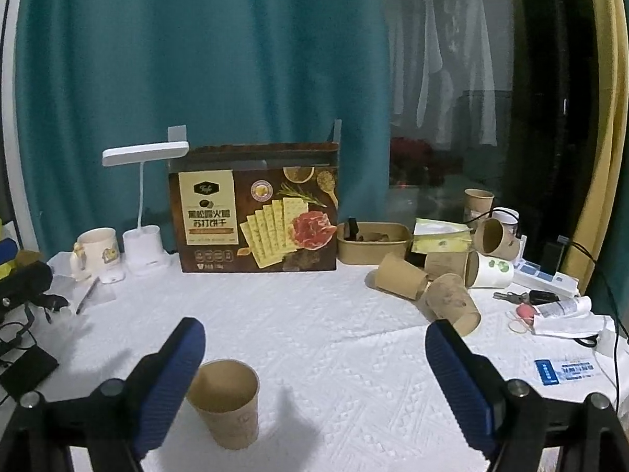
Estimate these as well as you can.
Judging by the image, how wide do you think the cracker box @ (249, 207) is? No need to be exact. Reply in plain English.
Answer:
Just about 330 mm.
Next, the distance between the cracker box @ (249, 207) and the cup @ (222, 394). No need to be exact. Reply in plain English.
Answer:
roughly 371 mm
